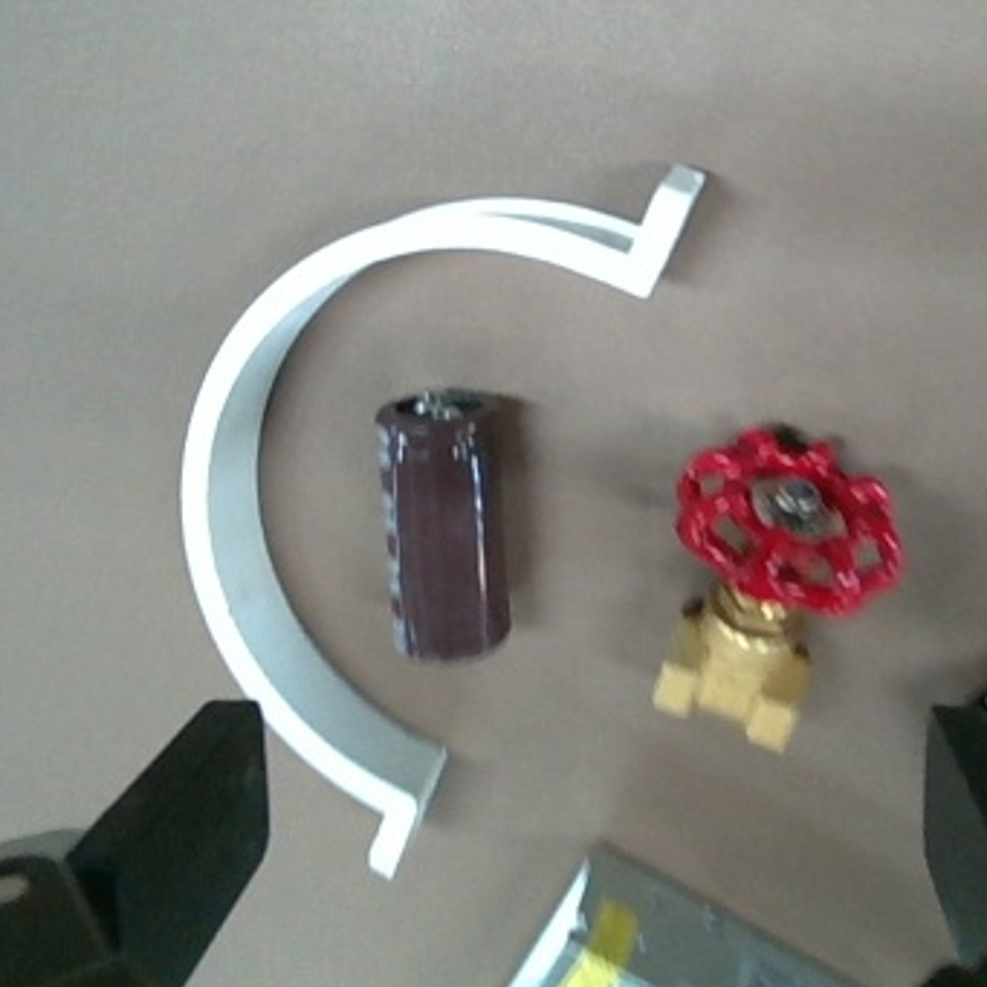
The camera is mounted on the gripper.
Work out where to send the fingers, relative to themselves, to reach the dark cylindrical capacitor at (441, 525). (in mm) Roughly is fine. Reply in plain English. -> 43 millimetres to the left, 10 millimetres up and 103 millimetres forward in the hand's frame.
